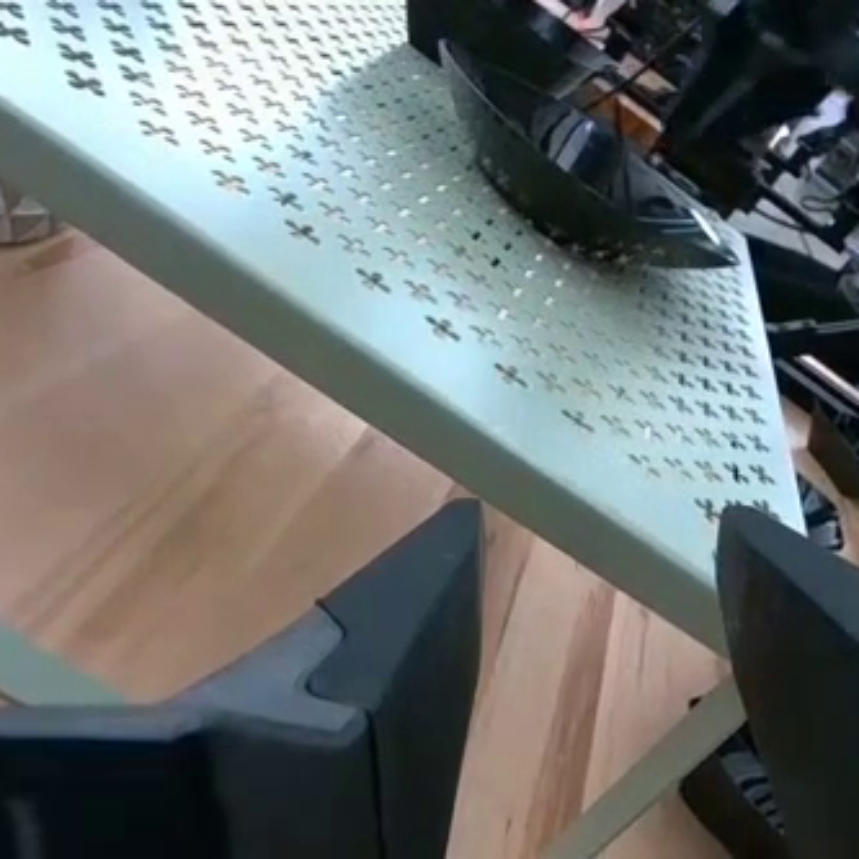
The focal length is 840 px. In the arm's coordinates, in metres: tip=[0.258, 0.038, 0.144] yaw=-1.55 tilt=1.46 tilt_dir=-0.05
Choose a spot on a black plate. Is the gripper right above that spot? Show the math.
Black plate: pixel (607, 212)
Spot straight below the gripper: below the image
Offset right in the image ≈ 0.003 m
Offset up in the image ≈ 0.139 m
Image right, in the arm's axes = (cos(yaw), sin(yaw)) = (cos(-1.55), sin(-1.55)) = (0.021, -1.000)
Image up, in the arm's axes = (-sin(yaw), cos(yaw)) = (1.000, 0.021)
Move = offset right × image right + offset up × image up = 0.003 × (0.021, -1.000) + 0.139 × (1.000, 0.021) = (0.139, 0.000) m
New position = tip + move = (0.258, 0.038) + (0.139, 0.000) = (0.397, 0.038) m
Distance to move = √(0.139² + 0.000²) = 0.139 m
Lined up (within 0.02 m)? 0.139 ≥ 0.02, so no
